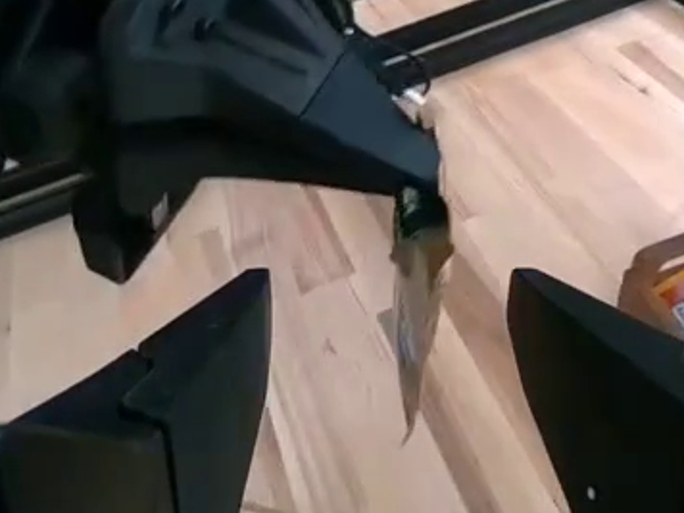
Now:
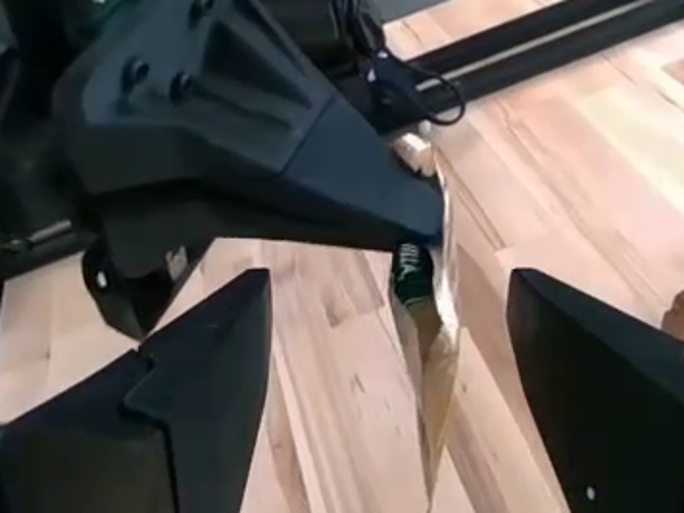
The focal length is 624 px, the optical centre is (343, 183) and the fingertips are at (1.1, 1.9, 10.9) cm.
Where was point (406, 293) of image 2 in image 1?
[412, 227]
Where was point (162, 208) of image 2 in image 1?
[176, 146]
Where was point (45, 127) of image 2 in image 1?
[69, 60]
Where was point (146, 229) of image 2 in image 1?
[157, 165]
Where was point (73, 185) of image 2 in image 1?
[92, 118]
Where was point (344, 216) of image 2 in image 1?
[351, 158]
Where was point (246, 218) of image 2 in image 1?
[256, 158]
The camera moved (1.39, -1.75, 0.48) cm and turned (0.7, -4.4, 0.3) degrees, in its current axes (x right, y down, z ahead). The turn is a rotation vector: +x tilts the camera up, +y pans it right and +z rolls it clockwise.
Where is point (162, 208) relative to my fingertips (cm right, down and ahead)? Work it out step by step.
In image 1: (176, 146)
Lens distortion: small
Corrected for the turn = (176, 146) rotated by (-0.7, 4.4, -0.3) degrees = (226, 155)
Disparity in x = 226 − 162 = 64 px
Pixels from centre = 226 − 343 = -117 px
Depth = (focal length × move right − pixels from centre × move ahead) / disparity = (624 × 1.39 − (-117) × 0.48) / 64 = (867.36 − (-56.16)) / 64 = 923.52 / 64 = 14.4 cm
Right of the camera = (x − centre x) × depth / focal length = (162 − 343) × 14.4 / 624 = -4.2 cm
Down from the camera = (y − centre y) × depth / focal length = (208 − 183) × 14.4 / 624 = 0.6 cm
Offset = (right, down, depth) − fingertips = (-4.2, 0.6, 14.4) − (1.1, 1.9, 10.9) = (-5.3, -1.3, 3.5) cm
Is that point where the fingertips would close? no
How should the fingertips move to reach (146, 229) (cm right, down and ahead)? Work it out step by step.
In image 1: (157, 165)
Lens distortion: small
Corrected for the turn = (157, 165) rotated by (-0.7, 4.4, -0.3) degrees = (208, 174)
Disparity in x = 208 − 146 = 62 px
Pixels from centre = 208 − 343 = -135 px
Depth = (focal length × move right − pixels from centre × move ahead) / disparity = (624 × 1.39 − (-135) × 0.48) / 62 = (867.36 − (-64.8)) / 62 = 932.16 / 62 = 15.0 cm
Right of the camera = (x − centre x) × depth / focal length = (146 − 343) × 15.0 / 624 = -4.7 cm
Down from the camera = (y − centre y) × depth / focal length = (229 − 183) × 15.0 / 624 = 1.1 cm
Offset = (right, down, depth) − fingertips = (-4.7, 1.1, 15.0) − (1.1, 1.9, 10.9) = (-5.8, -0.8, 4.1) cm
Is that point where the fingertips would close? no
